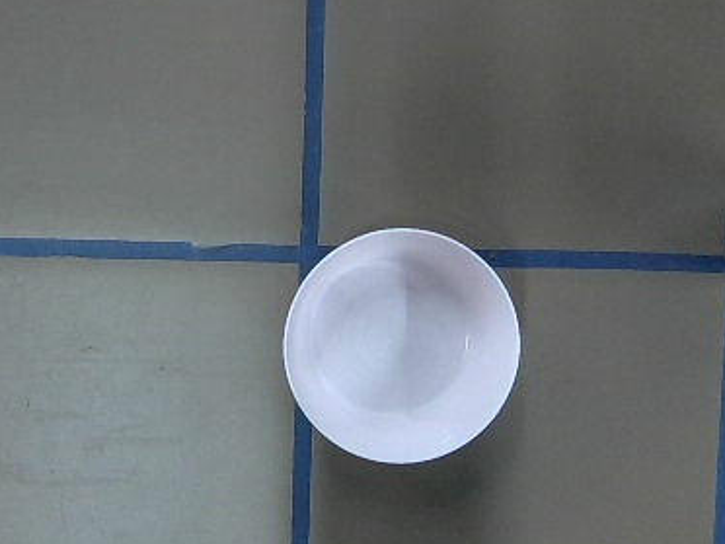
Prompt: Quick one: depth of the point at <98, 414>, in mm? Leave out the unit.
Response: 493

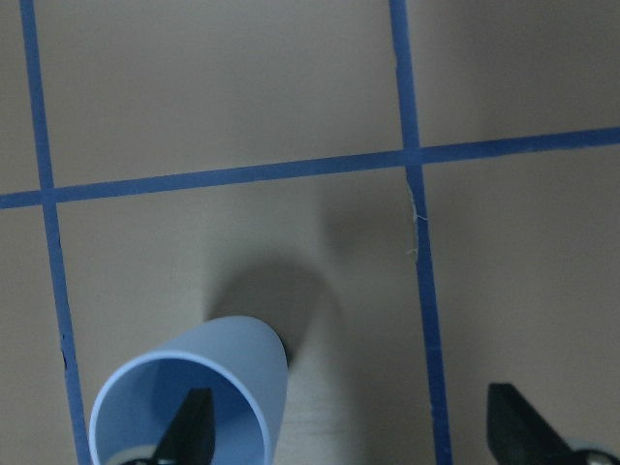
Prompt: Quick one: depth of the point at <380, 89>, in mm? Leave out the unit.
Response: 271

